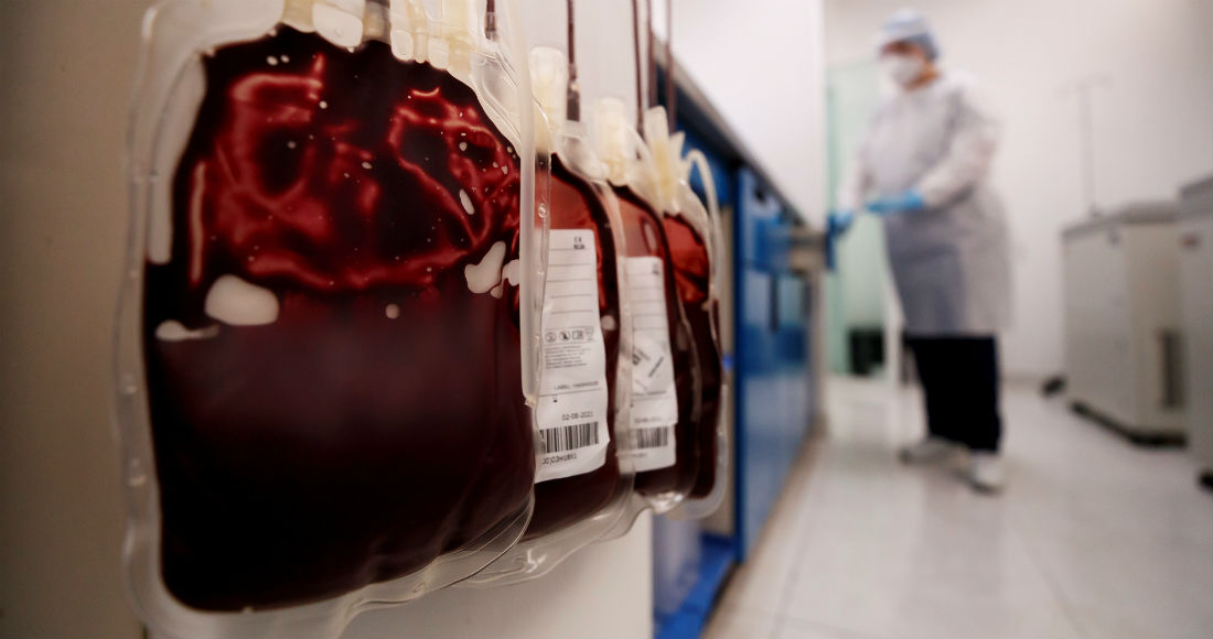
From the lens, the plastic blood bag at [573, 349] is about 213 mm away.
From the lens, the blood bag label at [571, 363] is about 212 mm away.
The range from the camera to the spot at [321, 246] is 144 mm.
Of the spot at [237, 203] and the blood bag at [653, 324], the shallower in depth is the spot at [237, 203].
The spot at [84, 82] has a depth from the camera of 165 mm.
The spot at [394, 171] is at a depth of 154 mm.
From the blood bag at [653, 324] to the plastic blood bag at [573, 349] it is 50 mm.
